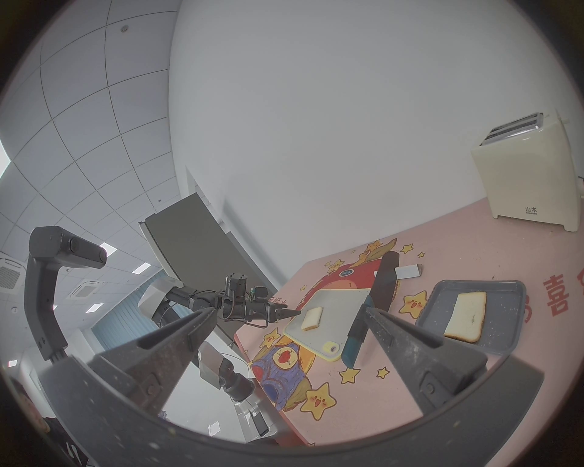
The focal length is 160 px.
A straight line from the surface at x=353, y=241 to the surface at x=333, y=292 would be 0.267 m long.
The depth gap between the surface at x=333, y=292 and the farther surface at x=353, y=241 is 0.174 m.
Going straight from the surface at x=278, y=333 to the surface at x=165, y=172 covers 2.718 m.
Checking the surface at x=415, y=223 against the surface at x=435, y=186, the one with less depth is the surface at x=435, y=186.
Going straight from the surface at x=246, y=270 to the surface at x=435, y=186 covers 1.142 m.
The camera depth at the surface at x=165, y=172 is 1.930 m.
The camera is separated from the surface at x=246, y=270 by 1.119 m.
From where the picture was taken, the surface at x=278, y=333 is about 0.453 m away.
